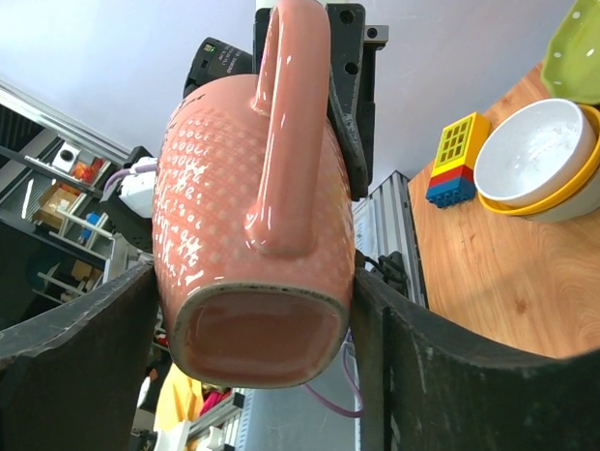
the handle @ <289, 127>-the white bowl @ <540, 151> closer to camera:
The handle
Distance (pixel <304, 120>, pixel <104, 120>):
32 inches
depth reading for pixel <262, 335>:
5 inches
